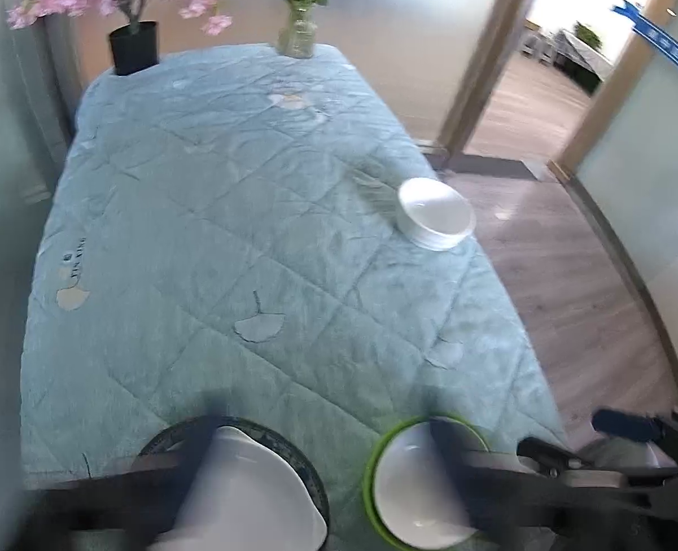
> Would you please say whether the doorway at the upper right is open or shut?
The doorway is open, showing the room beyond it.
> Who's farther from the camera here, the teal quilted cloth at (219, 249) or the dish at (236, 520)?
the teal quilted cloth
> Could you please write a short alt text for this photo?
A table with a quilted cover holds white bowls and other dishes, with flowers at its far end and a doorway to the right.
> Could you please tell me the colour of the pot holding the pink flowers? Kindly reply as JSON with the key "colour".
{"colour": "black"}
> Camera-to-surface at (194, 330) range (inches)?
12.8 in
> Give me the range from the camera to the surface at (409, 21). Use inches.
34.8 in
> For this image, determine the depth of the surface at (61, 77). Use inches.
22.6 in
